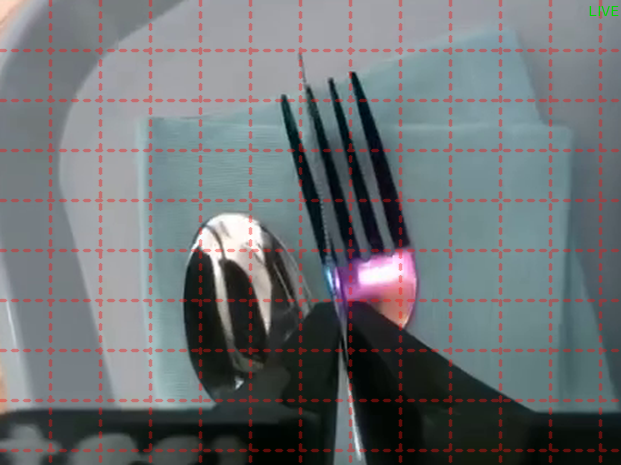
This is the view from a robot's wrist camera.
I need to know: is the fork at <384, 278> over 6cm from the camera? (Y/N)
Y.
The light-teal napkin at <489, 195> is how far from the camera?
~12.0cm.
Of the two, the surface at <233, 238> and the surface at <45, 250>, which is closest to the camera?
The surface at <233, 238>.
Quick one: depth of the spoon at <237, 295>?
~12.3cm.
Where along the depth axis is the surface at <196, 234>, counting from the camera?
~13.1cm.
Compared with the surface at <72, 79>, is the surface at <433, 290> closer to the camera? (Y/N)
Y.
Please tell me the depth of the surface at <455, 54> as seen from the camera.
~12.8cm.
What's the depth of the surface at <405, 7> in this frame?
~13.6cm.
